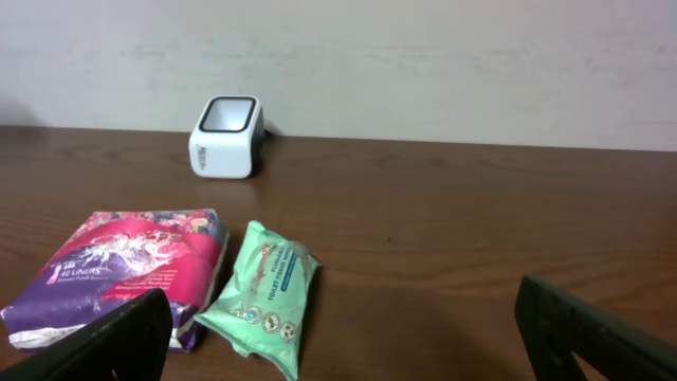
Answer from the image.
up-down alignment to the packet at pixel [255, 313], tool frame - down: 11.0 cm
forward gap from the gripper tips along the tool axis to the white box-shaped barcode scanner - 38.1 cm
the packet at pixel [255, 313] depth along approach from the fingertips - 11.2 cm
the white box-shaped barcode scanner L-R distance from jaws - left: 14.7 cm
